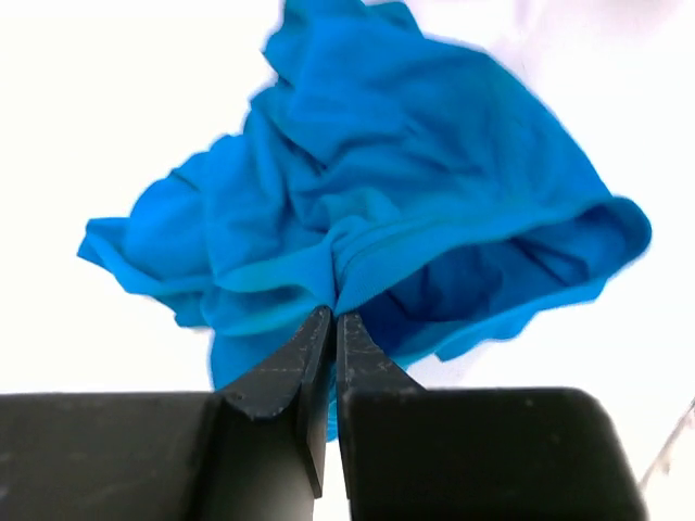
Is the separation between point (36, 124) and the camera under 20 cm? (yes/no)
no
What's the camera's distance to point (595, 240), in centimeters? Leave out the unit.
27.5
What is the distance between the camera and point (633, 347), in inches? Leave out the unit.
11.7
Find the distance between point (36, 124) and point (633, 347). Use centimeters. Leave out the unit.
55.8
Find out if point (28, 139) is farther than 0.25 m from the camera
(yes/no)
yes
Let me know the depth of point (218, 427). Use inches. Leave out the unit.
1.5
